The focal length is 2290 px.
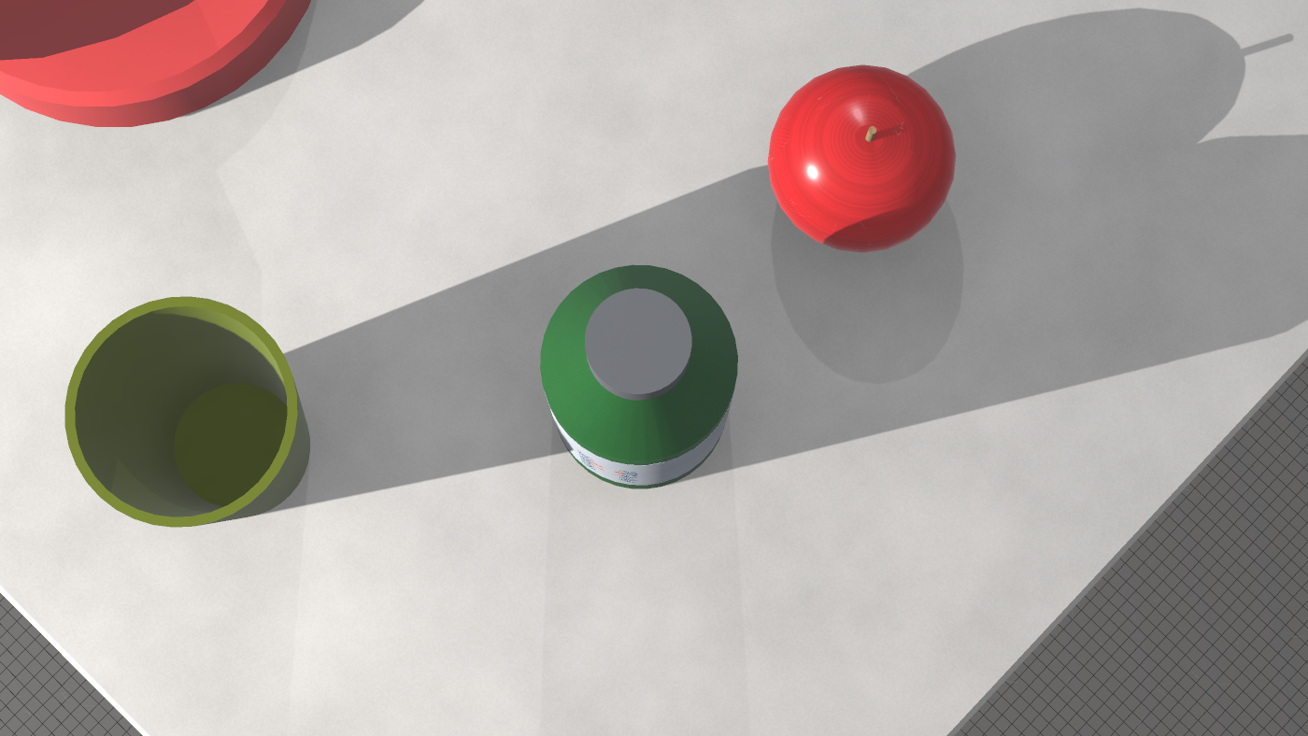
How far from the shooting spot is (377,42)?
2.585 ft

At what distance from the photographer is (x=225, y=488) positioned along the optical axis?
0.762 meters

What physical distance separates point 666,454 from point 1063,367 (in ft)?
0.551

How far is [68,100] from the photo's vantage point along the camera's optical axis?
0.752m

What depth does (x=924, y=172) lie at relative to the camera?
2.394 ft

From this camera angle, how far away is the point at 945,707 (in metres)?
0.755

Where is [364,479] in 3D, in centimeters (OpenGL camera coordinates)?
(-9.7, -3.7, -76.6)

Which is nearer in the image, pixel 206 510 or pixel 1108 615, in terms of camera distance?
pixel 206 510

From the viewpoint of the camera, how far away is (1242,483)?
1656 mm

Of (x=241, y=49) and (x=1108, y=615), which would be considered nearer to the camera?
(x=241, y=49)

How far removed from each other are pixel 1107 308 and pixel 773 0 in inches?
6.14

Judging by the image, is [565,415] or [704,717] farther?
[704,717]

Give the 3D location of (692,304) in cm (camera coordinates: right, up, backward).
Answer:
(1.1, 1.8, -66.9)

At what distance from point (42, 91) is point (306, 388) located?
0.130 m

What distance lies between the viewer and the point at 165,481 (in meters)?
0.740

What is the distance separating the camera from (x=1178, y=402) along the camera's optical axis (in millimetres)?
770

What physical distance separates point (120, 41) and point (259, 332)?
13.6cm
